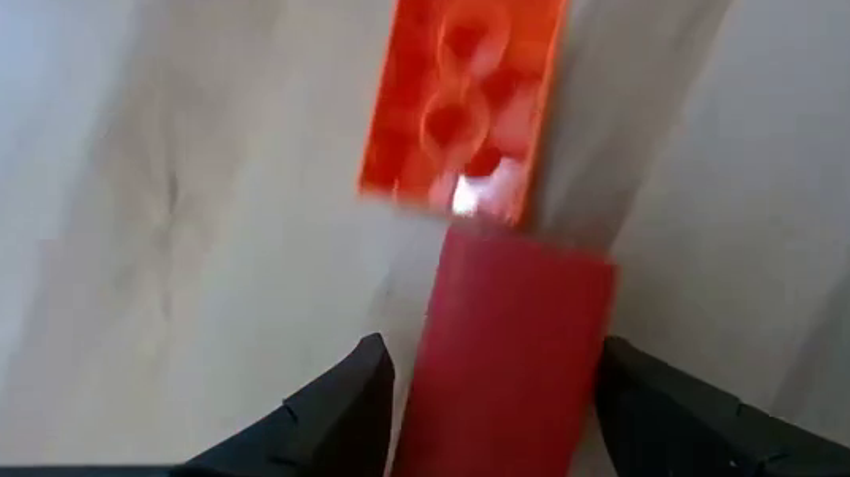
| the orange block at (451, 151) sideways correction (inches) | left 0.3 |
